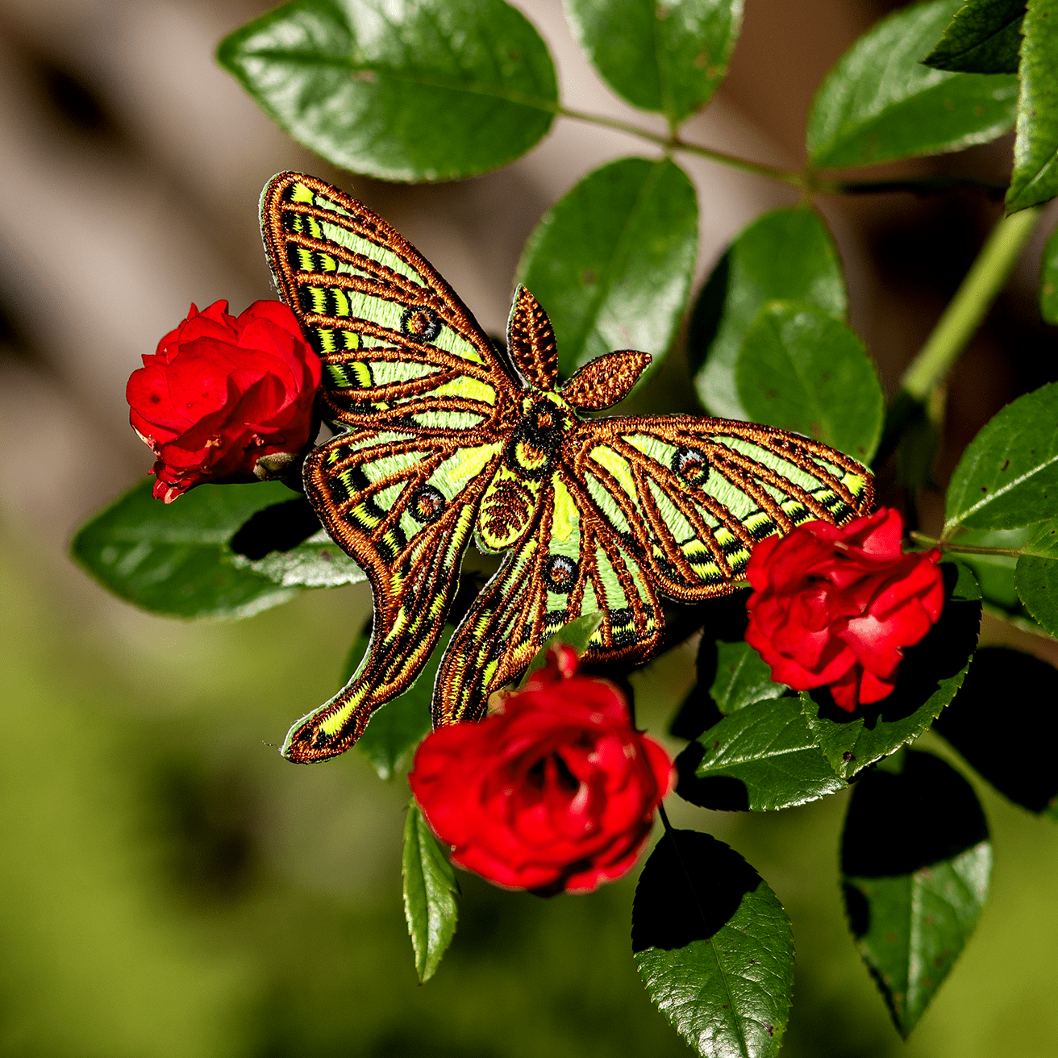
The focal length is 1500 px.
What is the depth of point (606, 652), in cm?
18.9
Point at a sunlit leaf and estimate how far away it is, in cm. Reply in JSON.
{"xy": [614, 260], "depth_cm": 24.0}
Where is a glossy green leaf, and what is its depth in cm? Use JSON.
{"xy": [201, 553], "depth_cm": 24.1}
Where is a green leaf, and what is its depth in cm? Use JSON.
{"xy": [913, 878], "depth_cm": 24.3}
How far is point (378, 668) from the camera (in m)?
0.188
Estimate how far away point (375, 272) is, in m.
0.192
